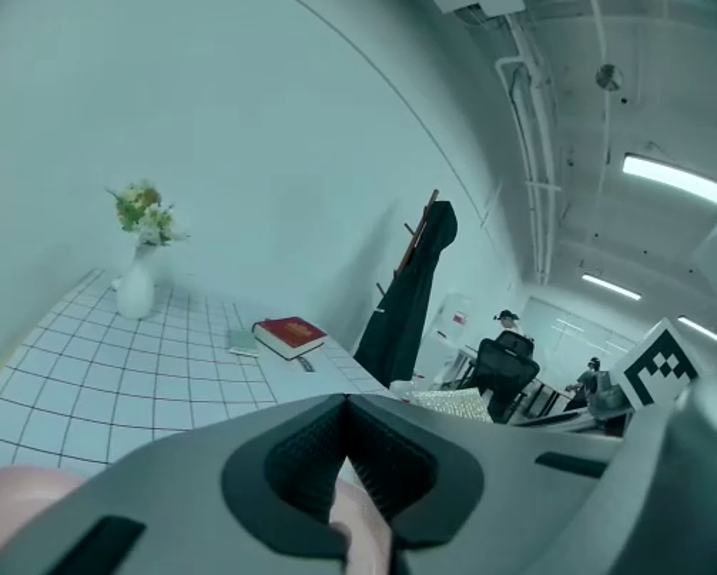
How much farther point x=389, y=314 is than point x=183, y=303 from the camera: 47.5cm.
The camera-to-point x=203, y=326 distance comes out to 55.6cm.
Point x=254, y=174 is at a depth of 73.6cm.
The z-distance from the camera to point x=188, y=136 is 53.6cm.
